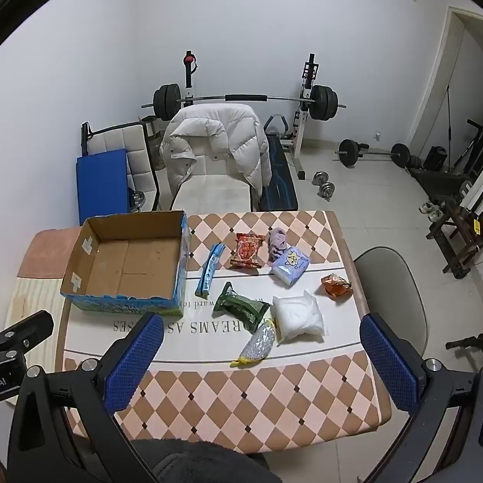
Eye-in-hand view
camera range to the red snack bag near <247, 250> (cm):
64
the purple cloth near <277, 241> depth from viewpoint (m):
0.65
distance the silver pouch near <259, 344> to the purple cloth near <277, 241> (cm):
28
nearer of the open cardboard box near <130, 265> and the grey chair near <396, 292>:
grey chair
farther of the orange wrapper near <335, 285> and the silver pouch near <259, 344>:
orange wrapper
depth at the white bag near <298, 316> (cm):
51
